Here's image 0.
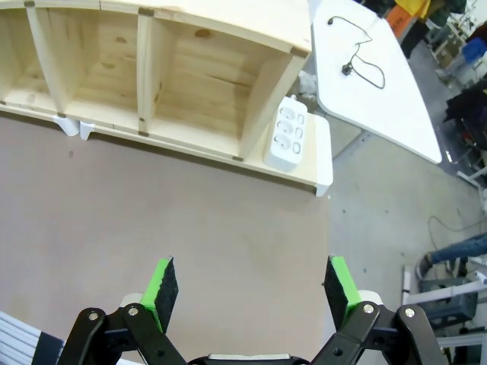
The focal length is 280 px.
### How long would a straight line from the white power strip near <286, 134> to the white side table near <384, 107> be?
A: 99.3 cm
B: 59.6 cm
B

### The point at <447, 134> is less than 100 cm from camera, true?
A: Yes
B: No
B

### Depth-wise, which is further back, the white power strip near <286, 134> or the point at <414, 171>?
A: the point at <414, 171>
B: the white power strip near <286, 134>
A

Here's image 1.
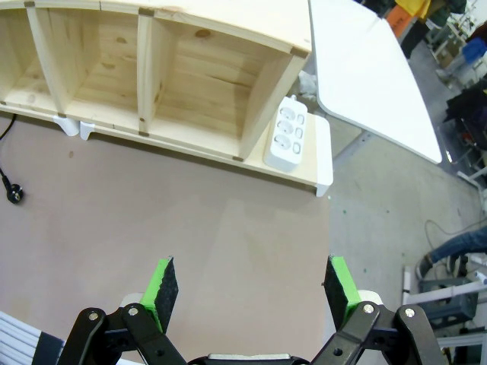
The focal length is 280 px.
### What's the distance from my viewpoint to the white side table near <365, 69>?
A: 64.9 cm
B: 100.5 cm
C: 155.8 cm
B

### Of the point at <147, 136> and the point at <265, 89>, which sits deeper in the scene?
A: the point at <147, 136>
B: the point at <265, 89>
A

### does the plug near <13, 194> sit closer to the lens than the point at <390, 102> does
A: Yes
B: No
A

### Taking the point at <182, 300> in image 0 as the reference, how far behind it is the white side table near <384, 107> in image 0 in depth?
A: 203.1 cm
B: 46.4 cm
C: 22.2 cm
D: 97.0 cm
B

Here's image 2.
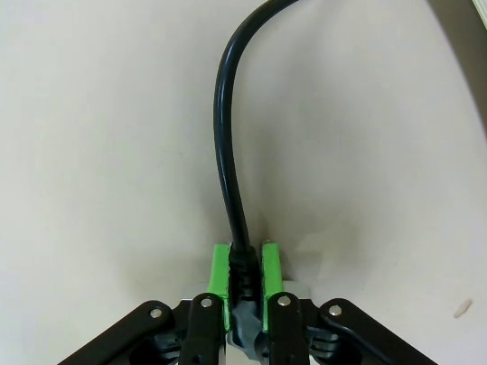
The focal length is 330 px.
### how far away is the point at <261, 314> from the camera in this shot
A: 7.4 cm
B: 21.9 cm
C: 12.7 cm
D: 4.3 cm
C

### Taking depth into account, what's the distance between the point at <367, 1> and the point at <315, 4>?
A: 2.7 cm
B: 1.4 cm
A

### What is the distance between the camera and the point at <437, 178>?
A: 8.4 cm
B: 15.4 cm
B

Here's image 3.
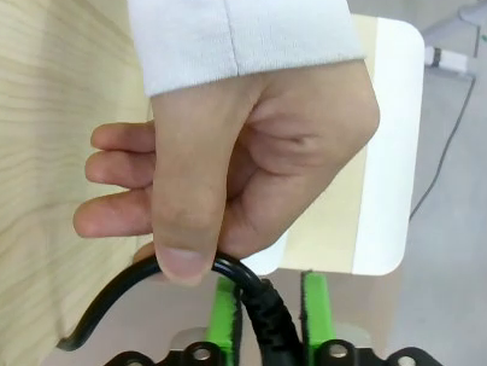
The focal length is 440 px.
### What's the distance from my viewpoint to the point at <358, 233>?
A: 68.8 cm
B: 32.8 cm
B

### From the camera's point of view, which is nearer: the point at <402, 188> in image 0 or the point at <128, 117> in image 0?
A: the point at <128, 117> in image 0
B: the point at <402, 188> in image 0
A

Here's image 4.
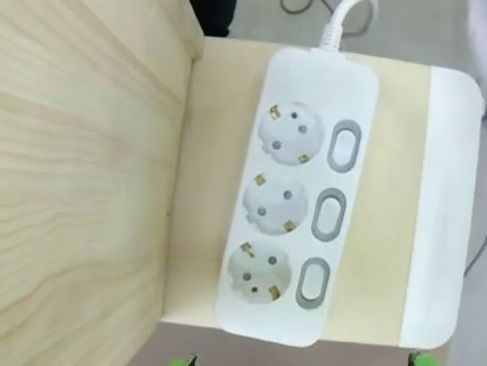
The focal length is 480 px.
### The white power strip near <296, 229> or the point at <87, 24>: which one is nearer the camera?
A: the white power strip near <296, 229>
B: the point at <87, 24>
B

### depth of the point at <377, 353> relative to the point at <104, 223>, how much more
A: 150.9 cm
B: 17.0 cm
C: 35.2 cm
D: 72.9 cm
B

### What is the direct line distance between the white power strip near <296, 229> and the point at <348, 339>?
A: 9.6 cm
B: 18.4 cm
A

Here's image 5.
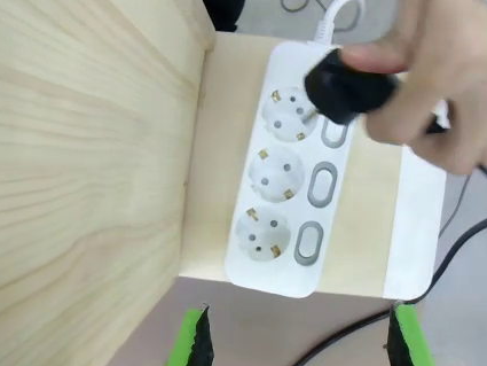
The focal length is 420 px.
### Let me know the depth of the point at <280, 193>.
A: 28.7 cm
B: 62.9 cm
A

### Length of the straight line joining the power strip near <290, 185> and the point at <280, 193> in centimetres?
0.9 cm

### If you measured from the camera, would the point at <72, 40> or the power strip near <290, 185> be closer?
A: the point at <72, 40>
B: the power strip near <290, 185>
A

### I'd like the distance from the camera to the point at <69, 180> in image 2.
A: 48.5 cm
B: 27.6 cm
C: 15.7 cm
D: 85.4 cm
C

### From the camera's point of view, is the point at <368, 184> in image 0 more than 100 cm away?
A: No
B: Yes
B

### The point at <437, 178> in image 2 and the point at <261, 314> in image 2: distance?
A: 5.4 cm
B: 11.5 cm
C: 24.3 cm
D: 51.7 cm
B

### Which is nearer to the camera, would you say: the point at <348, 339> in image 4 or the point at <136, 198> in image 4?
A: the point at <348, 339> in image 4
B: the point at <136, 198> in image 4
B

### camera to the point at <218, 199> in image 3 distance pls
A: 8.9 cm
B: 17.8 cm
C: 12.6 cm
C

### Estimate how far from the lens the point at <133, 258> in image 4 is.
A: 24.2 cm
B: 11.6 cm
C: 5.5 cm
A

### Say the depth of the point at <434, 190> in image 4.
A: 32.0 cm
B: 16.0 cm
A

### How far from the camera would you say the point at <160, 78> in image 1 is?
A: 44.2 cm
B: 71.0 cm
A

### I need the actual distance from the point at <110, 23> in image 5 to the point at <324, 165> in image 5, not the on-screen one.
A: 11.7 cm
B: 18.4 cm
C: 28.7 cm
B

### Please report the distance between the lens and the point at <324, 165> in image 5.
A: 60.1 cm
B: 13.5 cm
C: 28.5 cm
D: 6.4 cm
C

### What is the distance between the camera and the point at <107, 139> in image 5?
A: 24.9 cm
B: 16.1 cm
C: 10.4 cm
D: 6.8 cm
B

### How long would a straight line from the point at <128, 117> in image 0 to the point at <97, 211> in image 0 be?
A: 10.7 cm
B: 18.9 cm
B

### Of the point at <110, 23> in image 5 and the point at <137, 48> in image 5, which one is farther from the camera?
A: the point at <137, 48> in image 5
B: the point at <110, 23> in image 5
A

